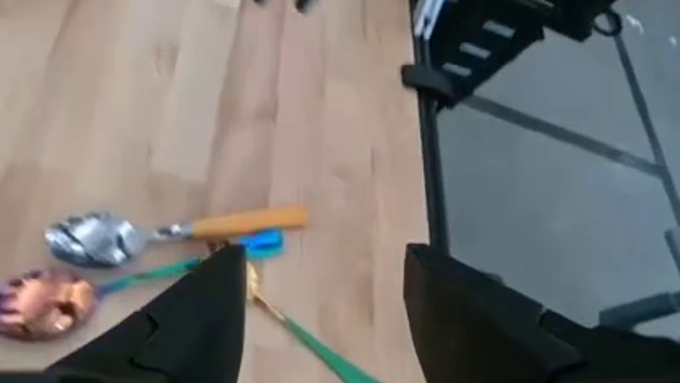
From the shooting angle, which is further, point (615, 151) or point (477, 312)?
point (615, 151)

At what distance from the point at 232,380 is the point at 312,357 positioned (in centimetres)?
29.5

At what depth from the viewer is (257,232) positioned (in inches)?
15.39

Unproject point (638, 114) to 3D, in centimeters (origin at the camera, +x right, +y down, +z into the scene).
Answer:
(136.6, -35.7, 256.9)

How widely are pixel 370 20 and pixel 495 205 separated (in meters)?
1.37

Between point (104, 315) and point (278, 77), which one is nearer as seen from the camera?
point (104, 315)

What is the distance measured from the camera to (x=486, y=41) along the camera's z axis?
740mm

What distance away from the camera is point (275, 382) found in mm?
352

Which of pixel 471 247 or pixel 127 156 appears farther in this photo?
pixel 471 247

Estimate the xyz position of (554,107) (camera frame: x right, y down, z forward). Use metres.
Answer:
(0.876, -0.346, 2.268)

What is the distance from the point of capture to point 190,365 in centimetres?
6.3

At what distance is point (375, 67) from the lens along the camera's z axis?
540 millimetres

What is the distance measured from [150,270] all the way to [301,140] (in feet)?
0.57

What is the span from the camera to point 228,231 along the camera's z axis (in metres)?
0.38

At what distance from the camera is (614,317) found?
102.8 centimetres

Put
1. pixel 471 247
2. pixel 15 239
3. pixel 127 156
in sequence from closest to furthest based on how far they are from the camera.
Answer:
pixel 15 239
pixel 127 156
pixel 471 247

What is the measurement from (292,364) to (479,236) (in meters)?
1.45

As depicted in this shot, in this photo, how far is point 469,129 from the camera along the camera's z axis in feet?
6.39

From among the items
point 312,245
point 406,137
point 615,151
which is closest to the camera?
point 312,245

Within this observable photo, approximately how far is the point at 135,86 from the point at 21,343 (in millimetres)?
205

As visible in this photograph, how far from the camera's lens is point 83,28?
15.65 inches

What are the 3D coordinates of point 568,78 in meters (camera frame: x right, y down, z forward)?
(1.003, -0.501, 2.432)

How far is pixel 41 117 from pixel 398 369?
1.048 ft
